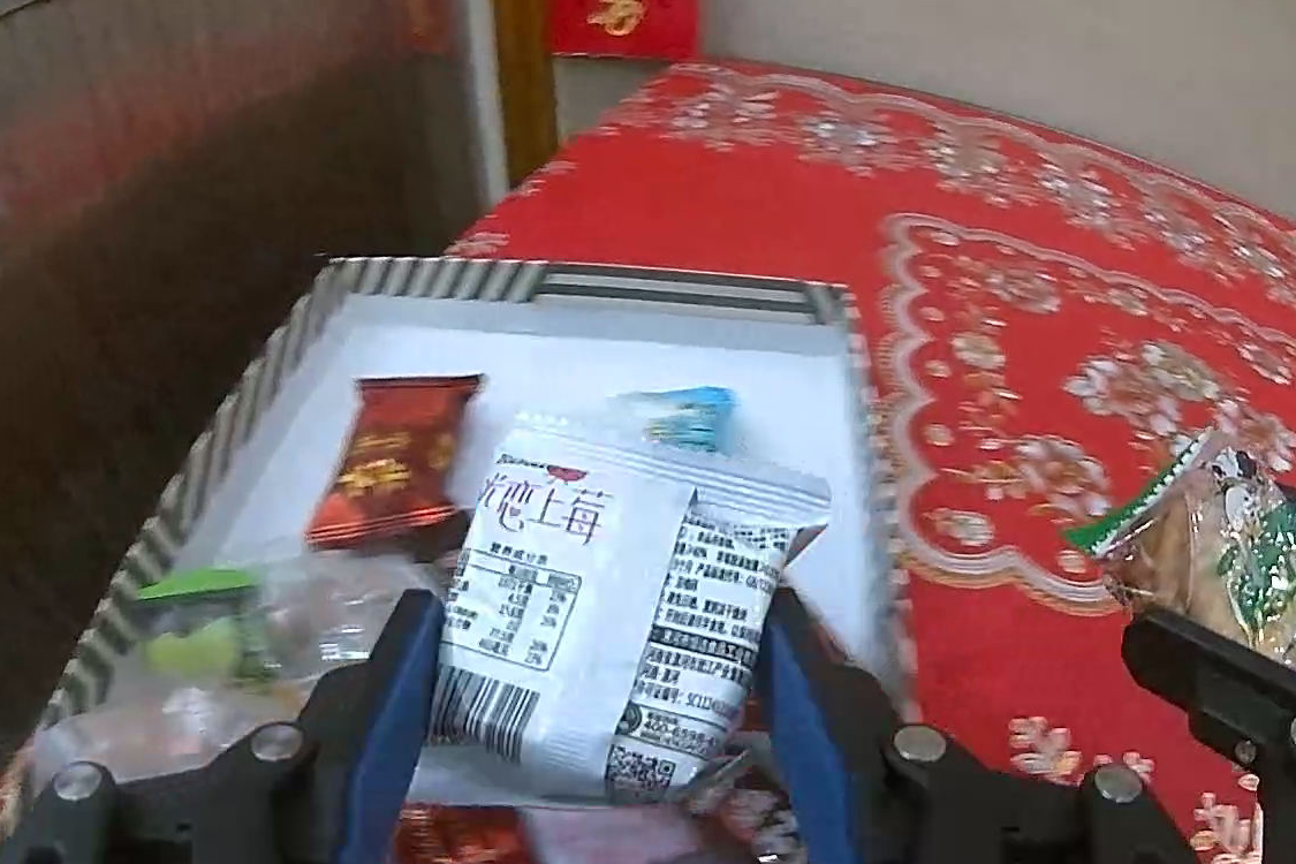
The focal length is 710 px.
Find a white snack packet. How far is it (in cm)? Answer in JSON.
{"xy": [618, 609], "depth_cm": 10.8}
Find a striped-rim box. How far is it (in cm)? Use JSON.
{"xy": [583, 293], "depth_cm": 29.2}
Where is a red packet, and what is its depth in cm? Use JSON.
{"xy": [399, 465], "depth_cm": 22.2}
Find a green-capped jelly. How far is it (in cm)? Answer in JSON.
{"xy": [203, 621], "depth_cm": 16.7}
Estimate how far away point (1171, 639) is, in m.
0.10
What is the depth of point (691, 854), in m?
0.14
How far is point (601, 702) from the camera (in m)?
0.10
